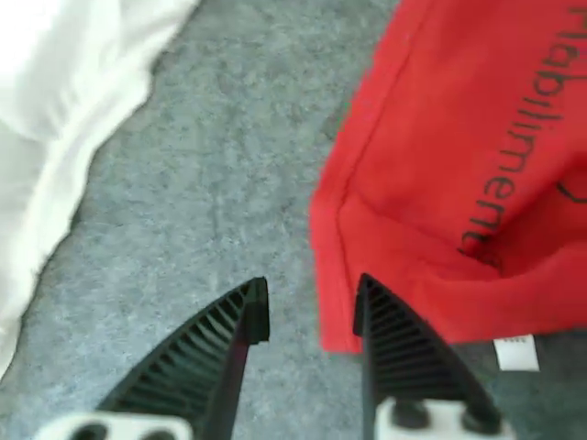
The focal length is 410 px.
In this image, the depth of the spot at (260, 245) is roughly 22.9 centimetres.
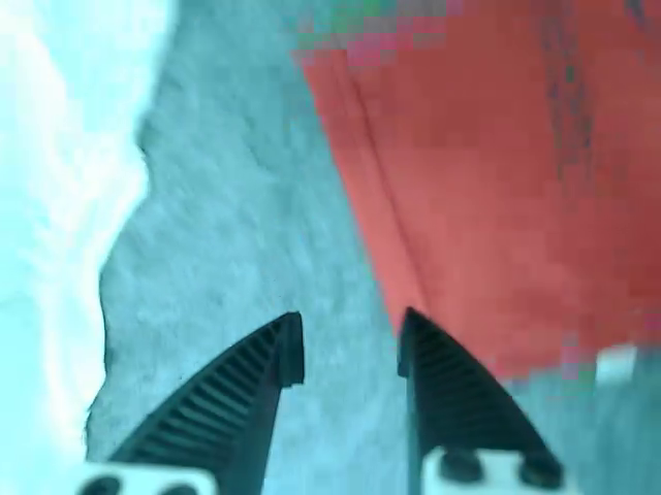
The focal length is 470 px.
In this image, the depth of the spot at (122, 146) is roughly 18.8 centimetres.
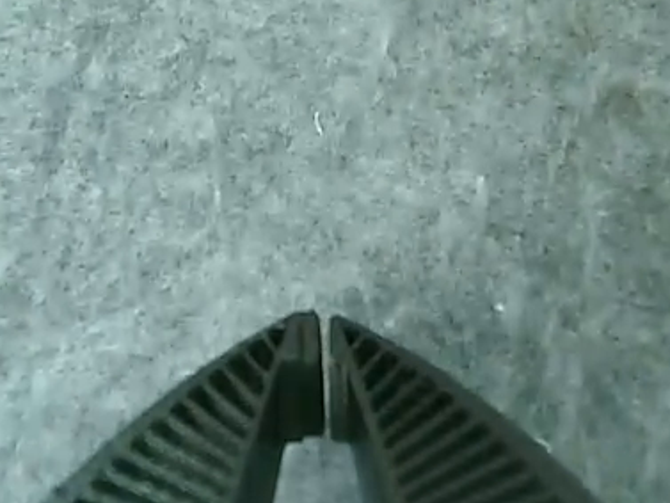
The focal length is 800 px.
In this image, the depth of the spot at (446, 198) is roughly 16.3 centimetres.
